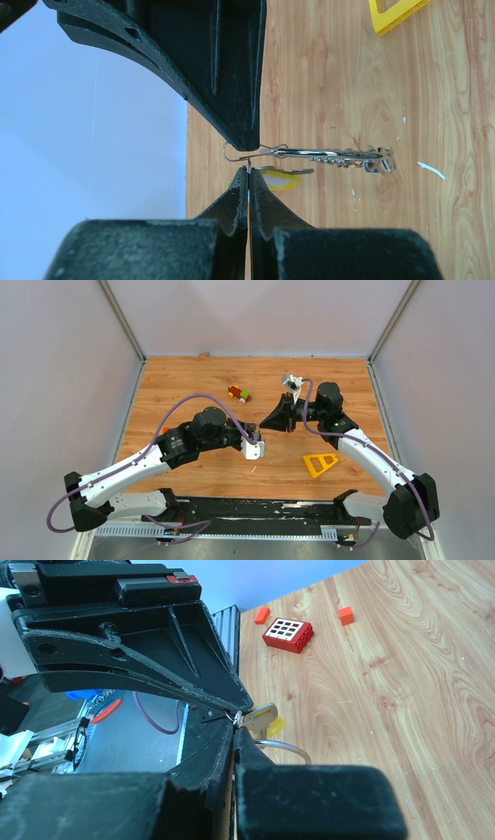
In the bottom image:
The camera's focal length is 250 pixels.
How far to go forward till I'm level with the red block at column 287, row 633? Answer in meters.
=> Around 0.38 m to go.
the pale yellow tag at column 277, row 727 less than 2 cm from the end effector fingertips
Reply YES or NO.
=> NO
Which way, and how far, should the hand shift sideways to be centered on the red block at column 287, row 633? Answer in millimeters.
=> 98 mm right, more or less.
